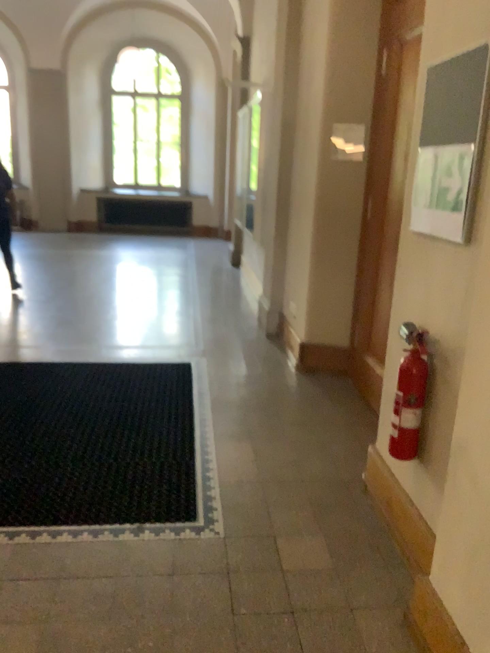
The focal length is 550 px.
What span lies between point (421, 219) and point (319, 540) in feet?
4.31

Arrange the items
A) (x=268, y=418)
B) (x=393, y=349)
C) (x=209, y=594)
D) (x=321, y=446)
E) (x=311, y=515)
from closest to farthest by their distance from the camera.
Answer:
(x=209, y=594) < (x=393, y=349) < (x=311, y=515) < (x=321, y=446) < (x=268, y=418)

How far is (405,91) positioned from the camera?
2.24 m

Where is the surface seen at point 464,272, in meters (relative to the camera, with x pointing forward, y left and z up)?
(1.70, -0.68, 0.14)

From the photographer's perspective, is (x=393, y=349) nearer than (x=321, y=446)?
Yes

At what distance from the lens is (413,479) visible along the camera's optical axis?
206cm

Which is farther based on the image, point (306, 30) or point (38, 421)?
point (306, 30)

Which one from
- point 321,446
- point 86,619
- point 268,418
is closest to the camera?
point 86,619

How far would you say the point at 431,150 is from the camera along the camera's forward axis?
196 cm

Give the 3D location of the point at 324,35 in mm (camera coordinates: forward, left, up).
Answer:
(3539, -517, 1831)

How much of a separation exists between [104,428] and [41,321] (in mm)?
2286

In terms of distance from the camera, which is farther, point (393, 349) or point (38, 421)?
point (38, 421)

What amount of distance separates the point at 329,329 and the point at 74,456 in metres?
2.05

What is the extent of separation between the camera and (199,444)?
2.91m

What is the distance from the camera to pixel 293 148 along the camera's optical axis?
4434 mm

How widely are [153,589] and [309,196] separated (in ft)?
9.23

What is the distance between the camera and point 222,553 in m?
2.08

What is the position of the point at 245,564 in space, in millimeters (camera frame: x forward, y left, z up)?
(2035, -4, -907)

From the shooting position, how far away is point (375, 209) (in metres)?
3.57

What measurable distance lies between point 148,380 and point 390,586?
2.22 meters

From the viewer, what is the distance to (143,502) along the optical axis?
2.37 m

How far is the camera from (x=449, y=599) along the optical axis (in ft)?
5.12

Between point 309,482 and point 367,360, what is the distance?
1239 mm
